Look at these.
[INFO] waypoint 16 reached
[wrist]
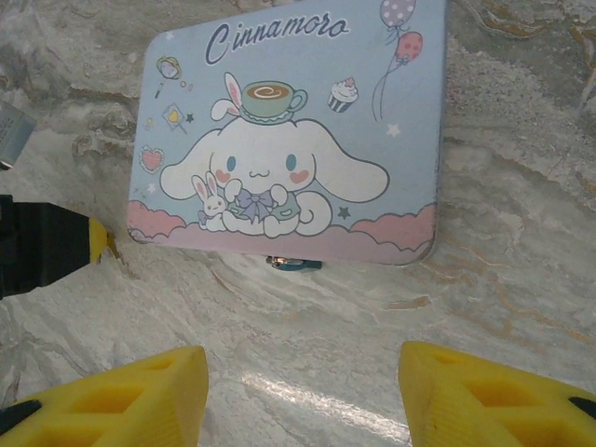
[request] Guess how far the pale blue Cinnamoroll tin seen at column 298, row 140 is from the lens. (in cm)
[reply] approx. 17.6 cm
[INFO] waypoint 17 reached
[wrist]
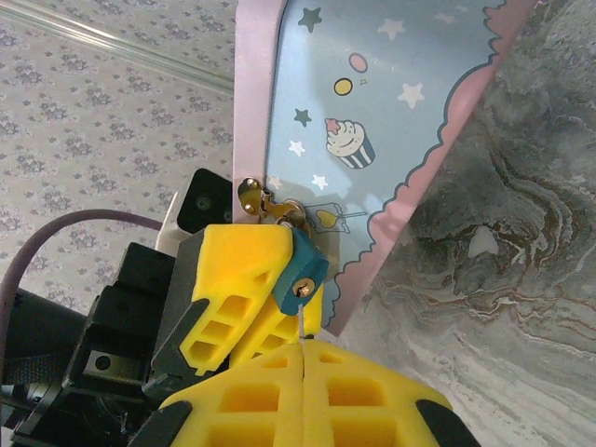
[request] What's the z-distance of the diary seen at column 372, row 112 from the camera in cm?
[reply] approx. 10.0 cm
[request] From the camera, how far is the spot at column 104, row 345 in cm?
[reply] approx. 15.5 cm
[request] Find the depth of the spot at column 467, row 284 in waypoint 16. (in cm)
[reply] approx. 20.7 cm
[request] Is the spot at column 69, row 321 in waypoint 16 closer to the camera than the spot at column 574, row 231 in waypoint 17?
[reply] nope
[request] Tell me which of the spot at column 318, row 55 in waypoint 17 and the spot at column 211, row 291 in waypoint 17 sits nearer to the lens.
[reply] the spot at column 318, row 55 in waypoint 17
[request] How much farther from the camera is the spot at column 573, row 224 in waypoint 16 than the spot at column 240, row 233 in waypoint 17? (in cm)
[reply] 5.1 cm
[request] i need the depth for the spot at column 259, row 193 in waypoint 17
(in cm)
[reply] approx. 14.5 cm
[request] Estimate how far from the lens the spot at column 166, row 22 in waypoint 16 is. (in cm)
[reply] approx. 32.6 cm
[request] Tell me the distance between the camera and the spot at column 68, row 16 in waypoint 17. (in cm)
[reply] approx. 73.2 cm
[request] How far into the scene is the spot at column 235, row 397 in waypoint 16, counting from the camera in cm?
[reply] approx. 26.0 cm
